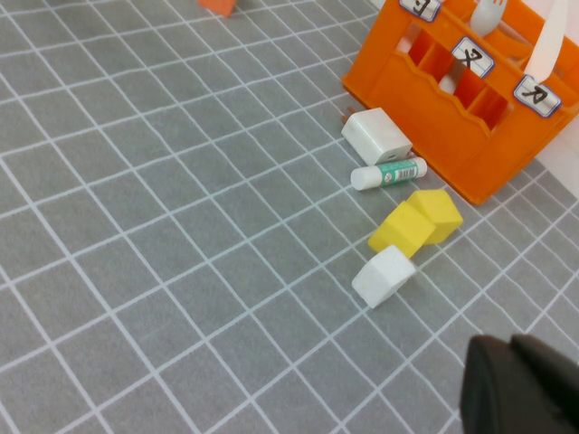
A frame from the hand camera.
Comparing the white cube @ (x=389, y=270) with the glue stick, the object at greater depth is the glue stick.
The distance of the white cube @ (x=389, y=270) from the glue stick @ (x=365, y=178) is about 11.5 cm.
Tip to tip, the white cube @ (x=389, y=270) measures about 4.5 cm.
